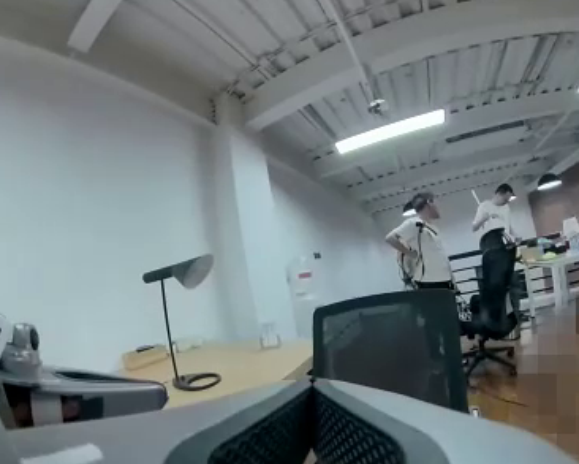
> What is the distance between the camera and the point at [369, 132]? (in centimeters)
232.9 cm
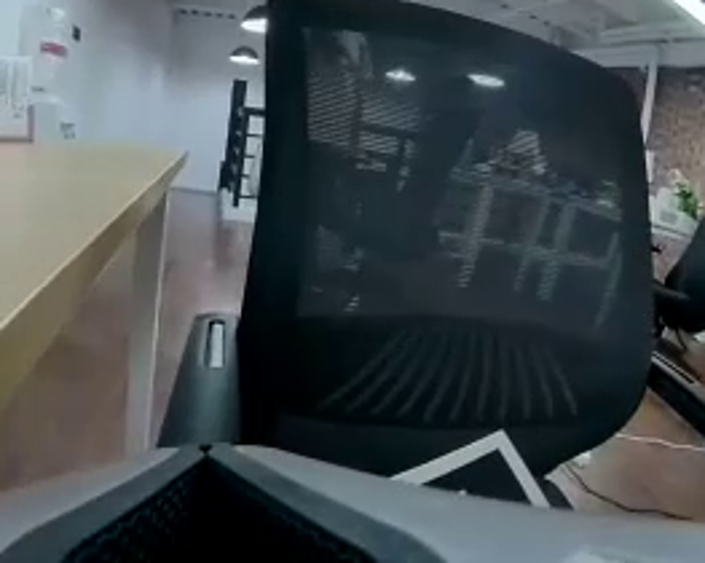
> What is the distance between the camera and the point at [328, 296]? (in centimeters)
35.8 cm
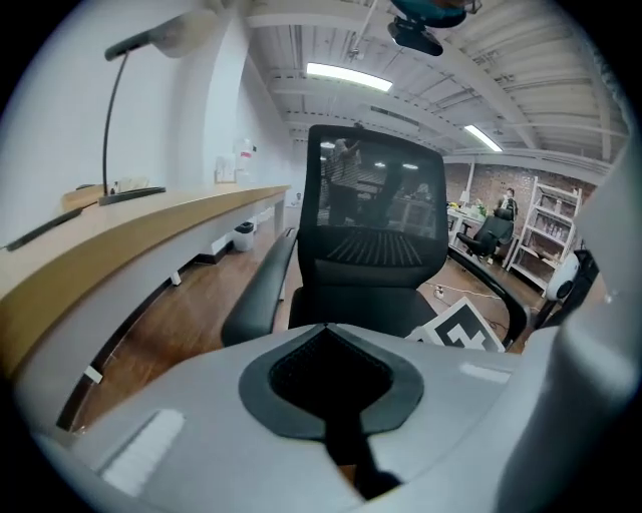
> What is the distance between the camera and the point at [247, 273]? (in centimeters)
127.2 cm
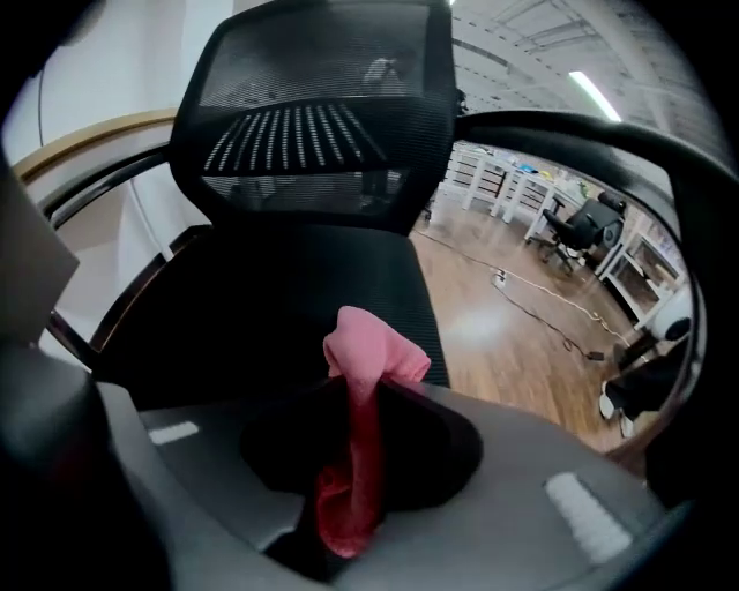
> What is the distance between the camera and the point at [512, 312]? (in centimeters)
82.8 cm
